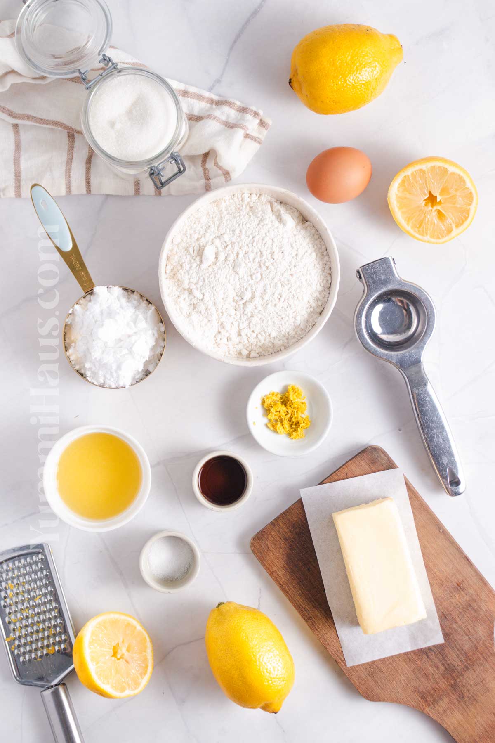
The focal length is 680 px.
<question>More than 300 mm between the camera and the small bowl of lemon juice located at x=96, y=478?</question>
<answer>Yes.</answer>
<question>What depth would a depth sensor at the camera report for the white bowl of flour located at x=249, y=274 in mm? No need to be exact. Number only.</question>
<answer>539</answer>
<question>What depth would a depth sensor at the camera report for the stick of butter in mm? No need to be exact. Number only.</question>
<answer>558</answer>
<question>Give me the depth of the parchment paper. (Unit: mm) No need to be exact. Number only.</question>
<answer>581</answer>
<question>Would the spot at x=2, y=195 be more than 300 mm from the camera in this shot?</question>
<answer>Yes.</answer>
